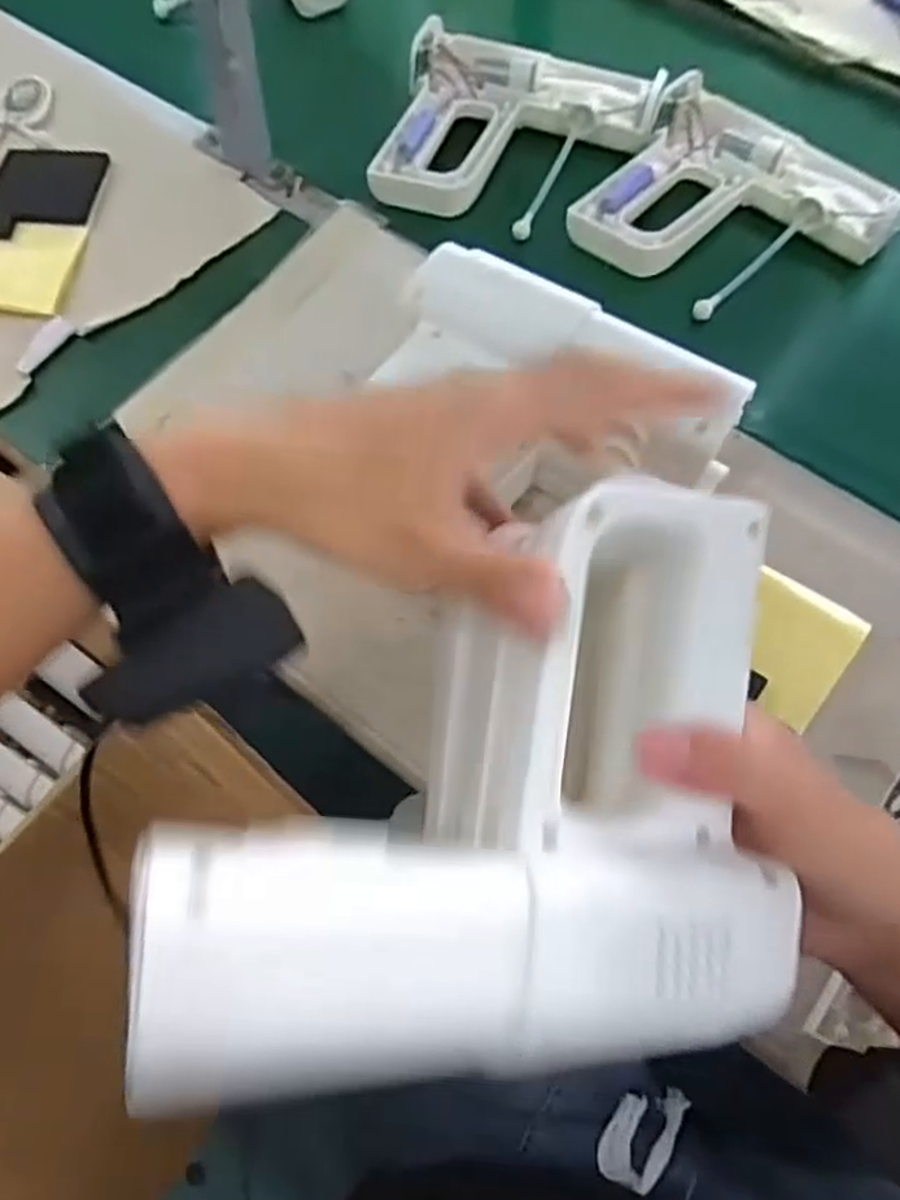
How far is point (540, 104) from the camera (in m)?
0.66
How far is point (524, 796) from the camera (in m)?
0.22
